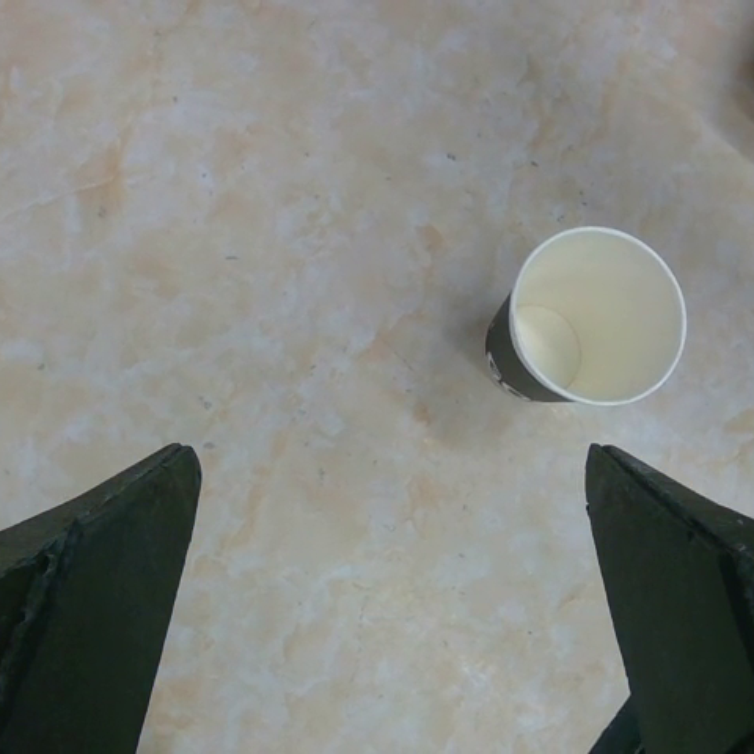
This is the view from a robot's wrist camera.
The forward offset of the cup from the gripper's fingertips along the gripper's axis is 21 cm.
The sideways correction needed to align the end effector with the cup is 12 cm right.
